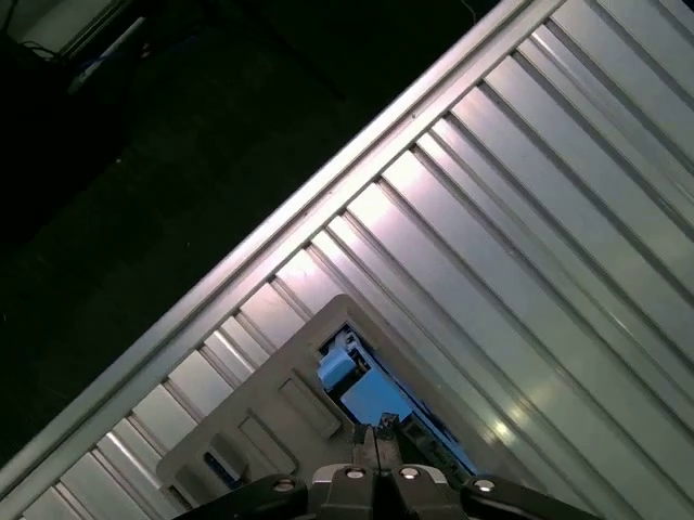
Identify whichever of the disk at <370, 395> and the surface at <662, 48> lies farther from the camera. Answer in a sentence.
The surface at <662, 48> is deeper.
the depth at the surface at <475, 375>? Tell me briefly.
Around 34.7 cm.
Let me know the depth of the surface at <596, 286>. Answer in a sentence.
It's roughly 34.9 cm from the lens.
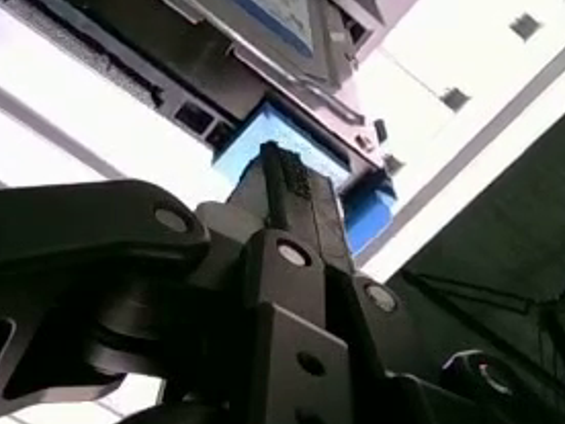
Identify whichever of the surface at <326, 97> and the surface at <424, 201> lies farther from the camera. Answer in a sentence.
The surface at <424, 201> is deeper.
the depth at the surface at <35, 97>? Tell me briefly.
Around 34.4 cm.
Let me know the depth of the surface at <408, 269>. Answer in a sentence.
It's roughly 132.6 cm from the lens.
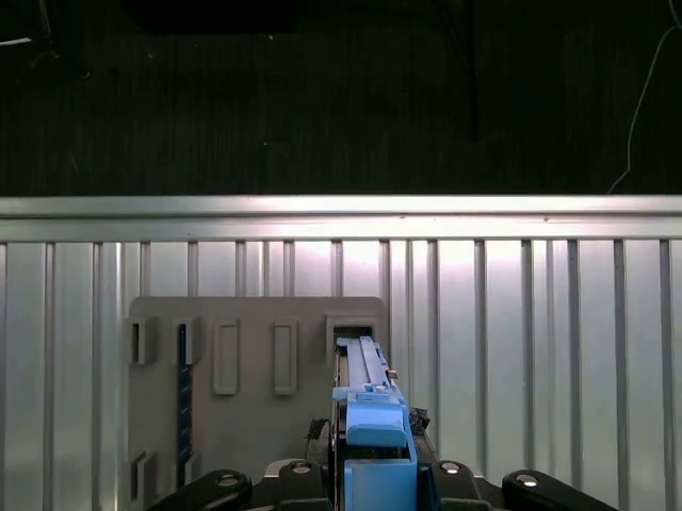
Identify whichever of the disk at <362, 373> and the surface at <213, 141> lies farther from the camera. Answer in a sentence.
The surface at <213, 141> is deeper.
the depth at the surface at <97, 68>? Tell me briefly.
Around 114.6 cm.
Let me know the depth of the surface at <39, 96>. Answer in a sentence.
It's roughly 114.2 cm from the lens.
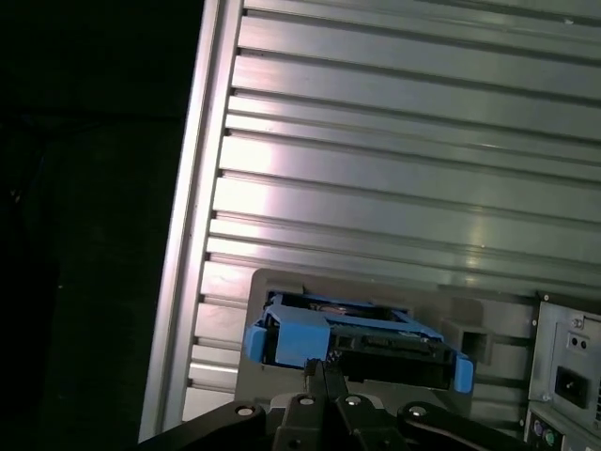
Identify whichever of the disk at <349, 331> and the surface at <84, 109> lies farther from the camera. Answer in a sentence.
The surface at <84, 109> is deeper.
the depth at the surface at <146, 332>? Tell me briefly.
Around 111.4 cm.
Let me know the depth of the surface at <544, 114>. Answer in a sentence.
It's roughly 35.5 cm from the lens.
